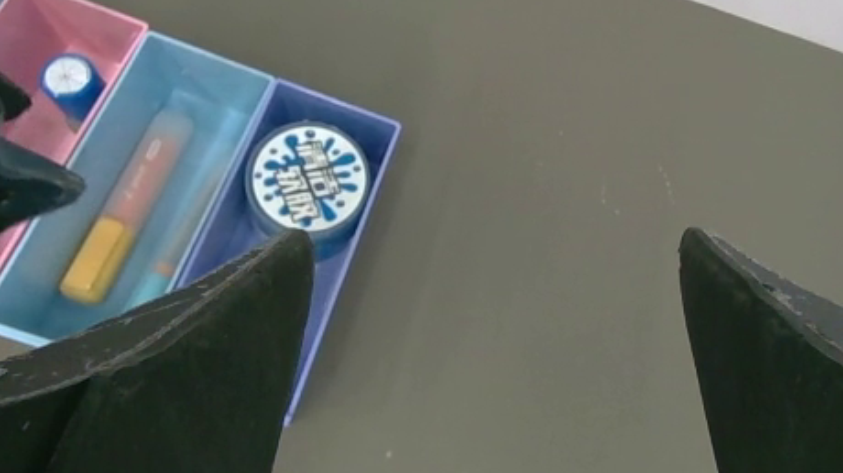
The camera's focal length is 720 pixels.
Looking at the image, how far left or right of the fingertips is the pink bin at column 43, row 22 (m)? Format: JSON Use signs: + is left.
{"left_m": 0.267}
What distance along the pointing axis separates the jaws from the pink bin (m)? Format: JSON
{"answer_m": 0.239}
